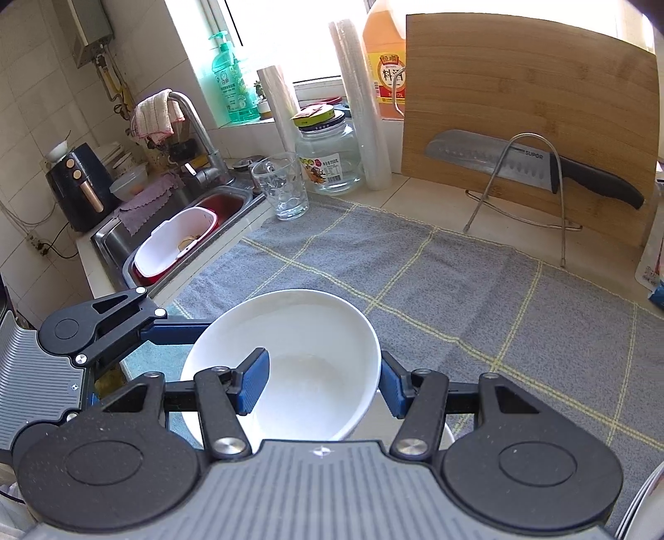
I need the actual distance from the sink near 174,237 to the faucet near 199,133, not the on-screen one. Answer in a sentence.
The vector from the sink near 174,237 to the faucet near 199,133 has a length of 10.2 inches.

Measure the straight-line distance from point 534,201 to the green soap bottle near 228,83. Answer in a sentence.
Going straight from point 534,201 to the green soap bottle near 228,83 covers 30.4 inches.

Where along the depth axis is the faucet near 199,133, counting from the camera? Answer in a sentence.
The distance from the camera to the faucet near 199,133 is 25.1 inches.

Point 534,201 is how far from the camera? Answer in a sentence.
Seen from the camera, point 534,201 lies at a depth of 11.8 inches.

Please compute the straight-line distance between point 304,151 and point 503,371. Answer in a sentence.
The direct distance between point 304,151 and point 503,371 works out to 17.3 inches.

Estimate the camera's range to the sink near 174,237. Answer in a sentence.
From the viewpoint of this photo, the sink near 174,237 is 26.8 inches away.

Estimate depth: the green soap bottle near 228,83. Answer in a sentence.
Looking through the camera, the green soap bottle near 228,83 is about 26.7 inches away.

